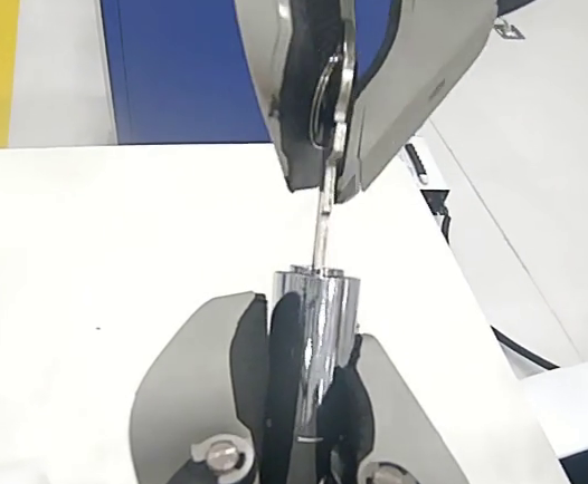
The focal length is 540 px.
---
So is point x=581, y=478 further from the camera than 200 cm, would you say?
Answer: no
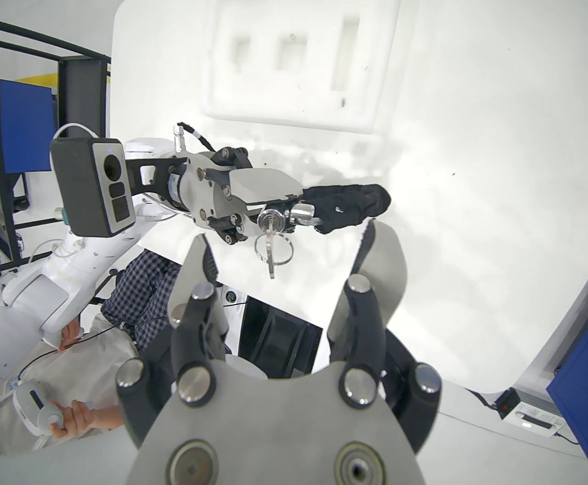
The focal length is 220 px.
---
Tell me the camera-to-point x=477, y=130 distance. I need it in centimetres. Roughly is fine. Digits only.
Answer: 28
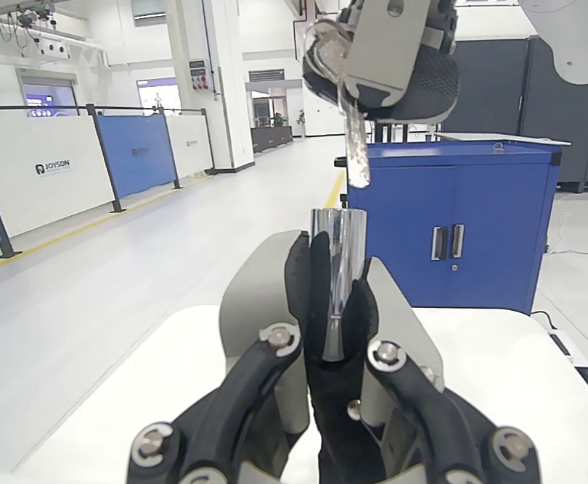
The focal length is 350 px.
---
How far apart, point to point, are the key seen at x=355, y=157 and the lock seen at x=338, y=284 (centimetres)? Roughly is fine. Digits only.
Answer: 4
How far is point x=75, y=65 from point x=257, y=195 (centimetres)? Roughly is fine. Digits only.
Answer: 397
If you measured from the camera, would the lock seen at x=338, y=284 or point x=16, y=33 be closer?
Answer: lock seen at x=338, y=284
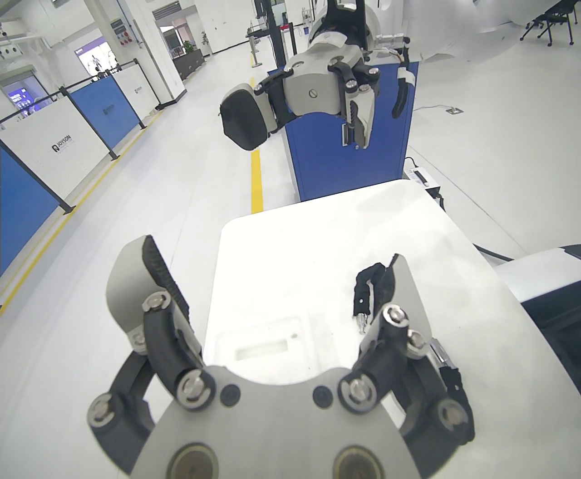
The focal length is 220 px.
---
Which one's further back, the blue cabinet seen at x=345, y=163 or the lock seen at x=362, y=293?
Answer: blue cabinet
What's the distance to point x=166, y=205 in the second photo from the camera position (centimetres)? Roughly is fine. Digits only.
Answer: 25
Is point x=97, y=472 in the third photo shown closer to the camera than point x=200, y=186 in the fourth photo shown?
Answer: yes
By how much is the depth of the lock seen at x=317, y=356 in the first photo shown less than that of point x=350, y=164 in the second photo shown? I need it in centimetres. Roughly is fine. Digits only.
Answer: 25
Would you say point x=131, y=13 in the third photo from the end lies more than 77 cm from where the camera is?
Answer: no
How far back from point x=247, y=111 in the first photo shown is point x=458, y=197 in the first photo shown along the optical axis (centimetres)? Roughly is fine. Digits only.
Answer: 49
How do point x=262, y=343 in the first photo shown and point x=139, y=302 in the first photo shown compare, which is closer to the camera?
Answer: point x=262, y=343 in the first photo shown
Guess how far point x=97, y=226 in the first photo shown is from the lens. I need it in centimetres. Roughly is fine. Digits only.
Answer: 50
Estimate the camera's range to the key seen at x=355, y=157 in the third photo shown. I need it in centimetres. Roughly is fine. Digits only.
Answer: 12
